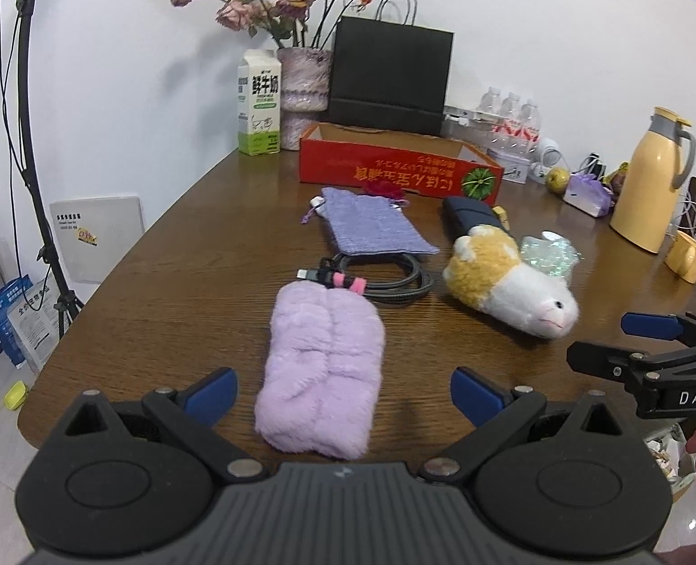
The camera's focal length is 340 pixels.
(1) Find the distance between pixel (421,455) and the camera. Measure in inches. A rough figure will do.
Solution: 6 inches.
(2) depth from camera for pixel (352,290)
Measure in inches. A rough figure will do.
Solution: 10 inches.
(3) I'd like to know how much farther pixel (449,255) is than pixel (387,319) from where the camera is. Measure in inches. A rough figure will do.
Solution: 4 inches.
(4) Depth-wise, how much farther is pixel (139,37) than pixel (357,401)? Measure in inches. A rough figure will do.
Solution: 17 inches.
